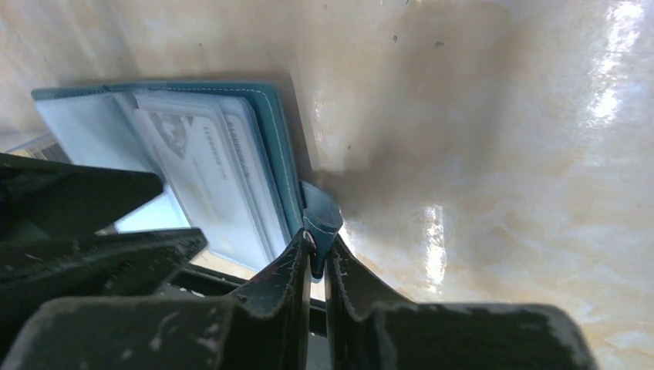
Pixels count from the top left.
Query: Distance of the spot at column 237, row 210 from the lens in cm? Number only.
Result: 16.0
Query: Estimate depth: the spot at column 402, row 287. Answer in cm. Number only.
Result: 16.2
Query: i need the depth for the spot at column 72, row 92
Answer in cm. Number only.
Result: 18.0
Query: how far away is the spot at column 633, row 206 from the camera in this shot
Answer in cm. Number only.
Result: 9.7
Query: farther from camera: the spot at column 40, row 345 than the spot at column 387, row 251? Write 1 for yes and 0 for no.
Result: 0
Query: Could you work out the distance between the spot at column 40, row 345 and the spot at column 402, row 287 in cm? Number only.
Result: 14.9
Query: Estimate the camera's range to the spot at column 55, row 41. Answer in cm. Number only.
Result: 16.5
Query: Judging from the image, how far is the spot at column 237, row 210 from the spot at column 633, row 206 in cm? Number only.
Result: 14.7
